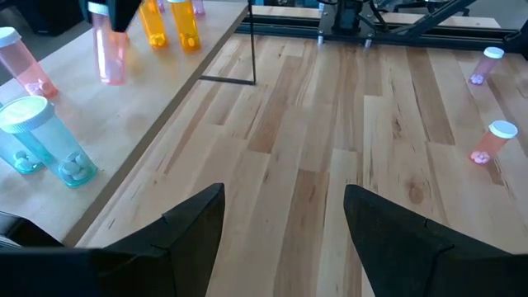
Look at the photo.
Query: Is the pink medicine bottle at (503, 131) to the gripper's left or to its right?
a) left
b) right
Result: b)
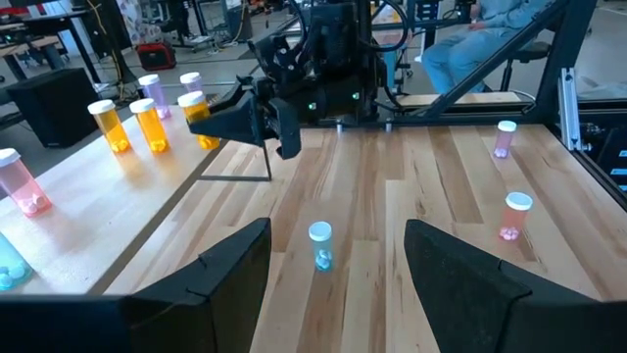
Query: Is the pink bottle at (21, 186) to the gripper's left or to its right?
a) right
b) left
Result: b)
